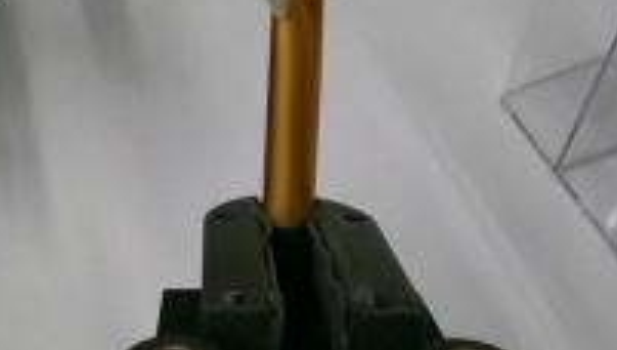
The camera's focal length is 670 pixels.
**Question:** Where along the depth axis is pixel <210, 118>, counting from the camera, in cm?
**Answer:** 29.1cm

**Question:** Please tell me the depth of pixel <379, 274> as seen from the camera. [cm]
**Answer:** 8.2cm

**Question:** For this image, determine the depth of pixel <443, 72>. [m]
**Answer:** 0.299m

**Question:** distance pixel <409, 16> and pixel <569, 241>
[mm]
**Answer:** 126mm

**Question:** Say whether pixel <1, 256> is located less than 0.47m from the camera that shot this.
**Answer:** yes

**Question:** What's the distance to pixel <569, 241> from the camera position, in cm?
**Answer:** 25.2cm

